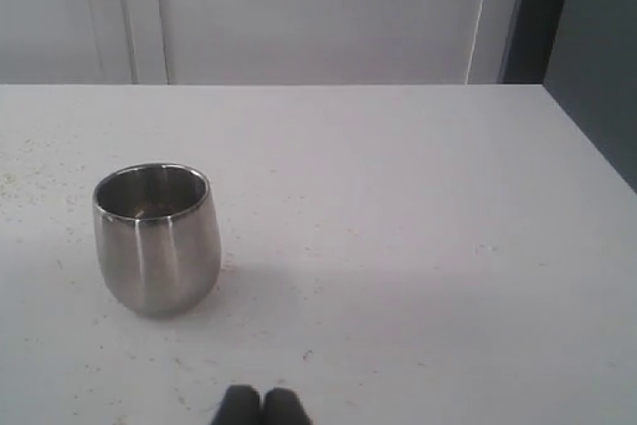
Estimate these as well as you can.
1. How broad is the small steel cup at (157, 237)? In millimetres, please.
approximately 75 mm
